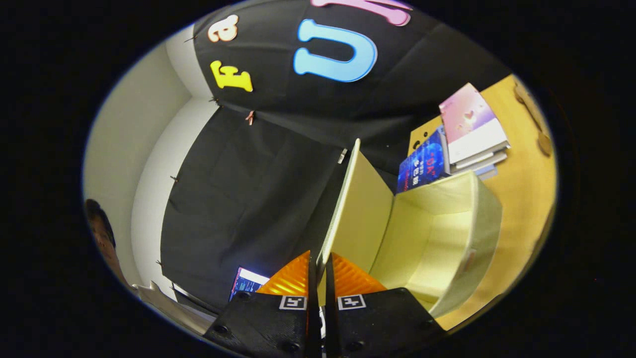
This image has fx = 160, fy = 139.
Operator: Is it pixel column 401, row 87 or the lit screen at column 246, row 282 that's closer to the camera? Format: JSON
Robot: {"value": "pixel column 401, row 87"}
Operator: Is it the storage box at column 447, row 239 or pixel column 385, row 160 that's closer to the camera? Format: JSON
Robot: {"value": "storage box at column 447, row 239"}
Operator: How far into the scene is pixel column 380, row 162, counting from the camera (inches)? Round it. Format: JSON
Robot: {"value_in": 41}
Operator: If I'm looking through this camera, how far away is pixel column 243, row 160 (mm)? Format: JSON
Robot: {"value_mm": 1071}
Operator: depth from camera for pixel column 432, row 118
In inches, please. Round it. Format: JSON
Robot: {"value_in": 23}
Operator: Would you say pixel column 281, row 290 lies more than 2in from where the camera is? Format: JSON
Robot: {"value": true}
